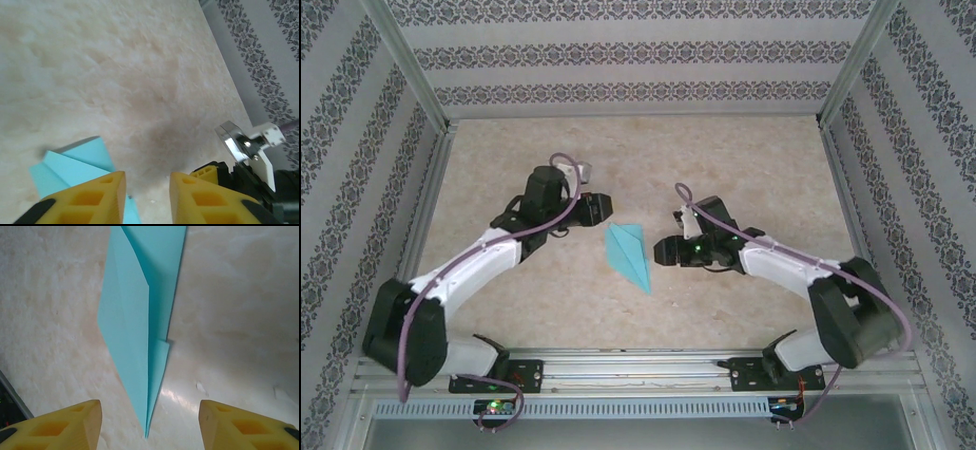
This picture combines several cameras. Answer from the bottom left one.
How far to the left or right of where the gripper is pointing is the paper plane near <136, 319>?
1.3 cm to the left, more or less.
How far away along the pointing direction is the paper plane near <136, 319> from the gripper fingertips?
About 10.2 cm along the axis.
